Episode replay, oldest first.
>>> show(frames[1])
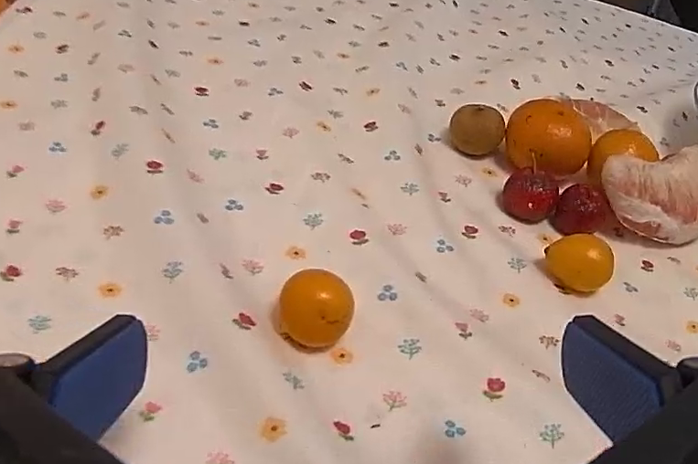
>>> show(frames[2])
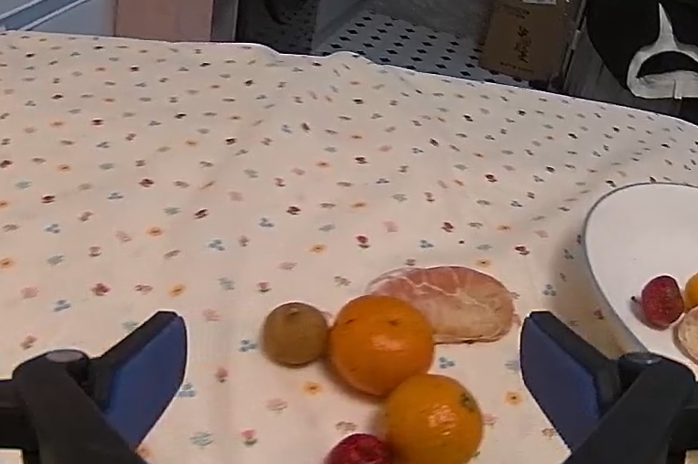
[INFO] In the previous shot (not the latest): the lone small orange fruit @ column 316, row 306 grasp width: 2.6 cm.
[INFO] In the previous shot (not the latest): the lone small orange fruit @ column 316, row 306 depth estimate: 21.4 cm.
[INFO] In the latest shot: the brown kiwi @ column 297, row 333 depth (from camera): 27.0 cm.
